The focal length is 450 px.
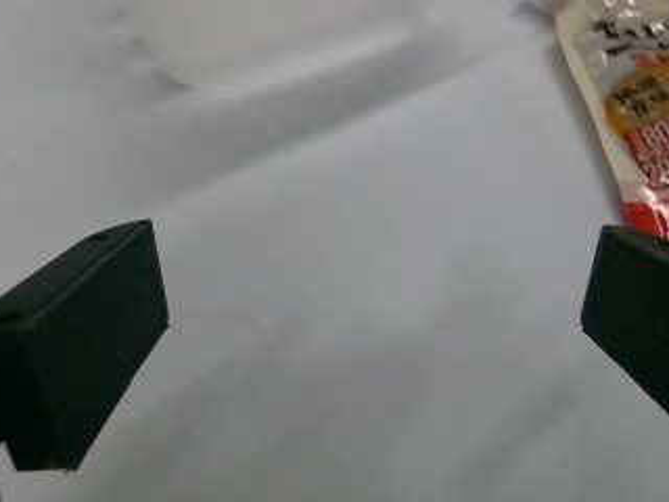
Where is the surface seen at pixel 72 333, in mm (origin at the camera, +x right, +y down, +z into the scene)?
(-37, 12, 64)

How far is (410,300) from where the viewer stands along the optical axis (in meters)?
0.14

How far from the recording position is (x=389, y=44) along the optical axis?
20.5cm

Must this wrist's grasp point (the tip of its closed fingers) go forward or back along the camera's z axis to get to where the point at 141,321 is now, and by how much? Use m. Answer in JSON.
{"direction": "back", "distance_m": 0.031}

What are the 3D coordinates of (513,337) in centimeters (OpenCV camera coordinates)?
(5.3, 2.5, 13.2)

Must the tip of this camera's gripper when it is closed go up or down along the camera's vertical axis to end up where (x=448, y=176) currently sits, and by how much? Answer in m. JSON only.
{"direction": "up", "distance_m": 0.034}

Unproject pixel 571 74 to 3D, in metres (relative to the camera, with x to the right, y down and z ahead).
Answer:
(0.108, -0.080, 0.202)

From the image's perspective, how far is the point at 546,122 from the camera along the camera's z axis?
0.605 ft

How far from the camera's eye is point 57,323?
62 mm

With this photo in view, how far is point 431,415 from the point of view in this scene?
0.387 ft

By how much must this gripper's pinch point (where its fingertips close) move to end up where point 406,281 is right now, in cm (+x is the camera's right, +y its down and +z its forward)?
(1.0, 0.3, 2.7)

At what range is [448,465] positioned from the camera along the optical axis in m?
0.11

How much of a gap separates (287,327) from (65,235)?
0.08 metres

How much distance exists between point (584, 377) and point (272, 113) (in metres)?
0.14

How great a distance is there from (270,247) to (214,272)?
1.9 cm

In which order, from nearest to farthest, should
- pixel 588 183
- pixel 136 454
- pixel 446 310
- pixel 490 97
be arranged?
pixel 136 454
pixel 446 310
pixel 588 183
pixel 490 97

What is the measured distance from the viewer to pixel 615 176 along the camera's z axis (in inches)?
6.39

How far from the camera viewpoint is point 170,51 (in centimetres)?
16.9

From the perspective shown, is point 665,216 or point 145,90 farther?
point 145,90

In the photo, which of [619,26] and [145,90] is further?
[619,26]

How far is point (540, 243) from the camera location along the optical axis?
0.15 metres

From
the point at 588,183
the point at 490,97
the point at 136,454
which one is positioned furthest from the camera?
the point at 490,97

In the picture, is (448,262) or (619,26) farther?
(619,26)

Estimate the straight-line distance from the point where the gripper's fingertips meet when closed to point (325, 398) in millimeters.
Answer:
36

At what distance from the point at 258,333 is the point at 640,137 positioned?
156 millimetres

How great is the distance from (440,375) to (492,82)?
0.445 ft
